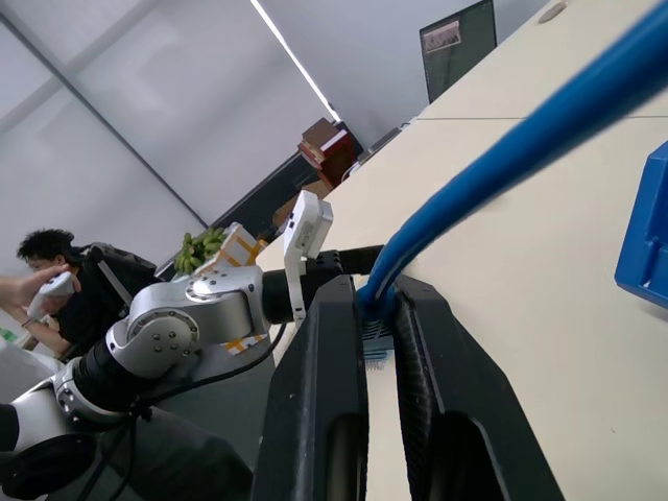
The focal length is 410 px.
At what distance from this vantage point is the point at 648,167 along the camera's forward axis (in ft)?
0.63

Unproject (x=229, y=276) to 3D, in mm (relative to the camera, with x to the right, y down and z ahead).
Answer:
(-82, 19, 338)

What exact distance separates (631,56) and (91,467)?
1.569ft

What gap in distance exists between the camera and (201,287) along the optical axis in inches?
12.74

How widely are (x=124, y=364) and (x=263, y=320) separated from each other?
10.9 cm

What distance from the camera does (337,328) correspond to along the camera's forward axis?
71 mm

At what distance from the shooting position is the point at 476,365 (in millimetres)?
66

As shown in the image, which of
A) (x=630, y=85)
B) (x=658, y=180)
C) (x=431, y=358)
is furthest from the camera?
(x=658, y=180)

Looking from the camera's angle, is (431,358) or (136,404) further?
(136,404)

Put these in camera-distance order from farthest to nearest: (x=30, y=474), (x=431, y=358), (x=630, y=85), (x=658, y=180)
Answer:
(x=30, y=474) → (x=658, y=180) → (x=431, y=358) → (x=630, y=85)

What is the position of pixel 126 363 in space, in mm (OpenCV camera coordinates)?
(-154, 84, 310)

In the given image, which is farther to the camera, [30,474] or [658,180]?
[30,474]

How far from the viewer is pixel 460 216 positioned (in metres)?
0.06

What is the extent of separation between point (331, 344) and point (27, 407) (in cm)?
35.4

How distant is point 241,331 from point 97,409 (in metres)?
0.13

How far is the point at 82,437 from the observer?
1.072 feet

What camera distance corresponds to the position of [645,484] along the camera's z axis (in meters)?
0.17

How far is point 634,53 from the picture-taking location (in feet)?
0.12

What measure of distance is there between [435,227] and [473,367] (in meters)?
0.02

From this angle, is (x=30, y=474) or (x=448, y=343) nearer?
(x=448, y=343)

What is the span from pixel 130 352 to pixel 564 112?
0.33m

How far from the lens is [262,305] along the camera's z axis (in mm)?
330

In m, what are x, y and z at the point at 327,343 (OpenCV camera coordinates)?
(0.000, 0.015, 0.067)
